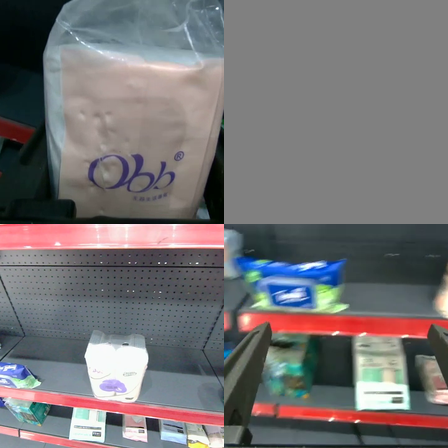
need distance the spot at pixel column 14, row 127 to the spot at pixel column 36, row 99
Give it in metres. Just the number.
0.075
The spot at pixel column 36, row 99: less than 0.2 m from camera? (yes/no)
no
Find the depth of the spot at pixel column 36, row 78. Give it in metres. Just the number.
0.474
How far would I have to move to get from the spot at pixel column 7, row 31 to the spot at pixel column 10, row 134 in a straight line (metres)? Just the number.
0.221
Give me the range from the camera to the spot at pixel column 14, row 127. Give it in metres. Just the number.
0.396
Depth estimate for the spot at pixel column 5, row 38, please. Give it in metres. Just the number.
0.450
